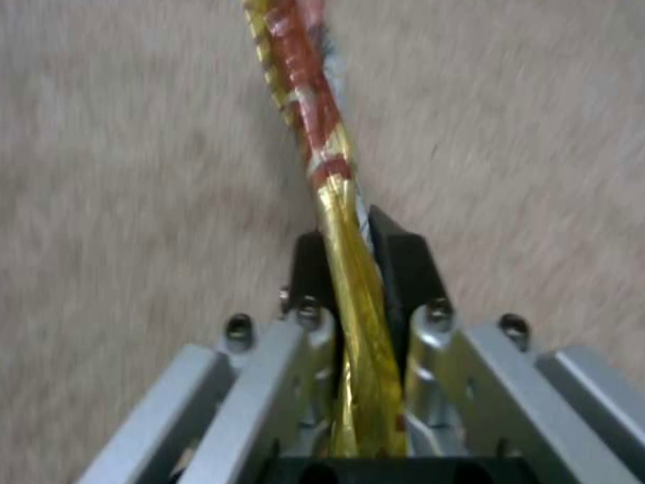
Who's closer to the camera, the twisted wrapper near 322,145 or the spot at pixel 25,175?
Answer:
the twisted wrapper near 322,145
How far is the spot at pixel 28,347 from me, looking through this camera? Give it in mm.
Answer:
about 119 millimeters
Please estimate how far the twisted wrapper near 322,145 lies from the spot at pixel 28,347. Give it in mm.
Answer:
about 113 millimeters
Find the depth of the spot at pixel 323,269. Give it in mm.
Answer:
about 98 millimeters
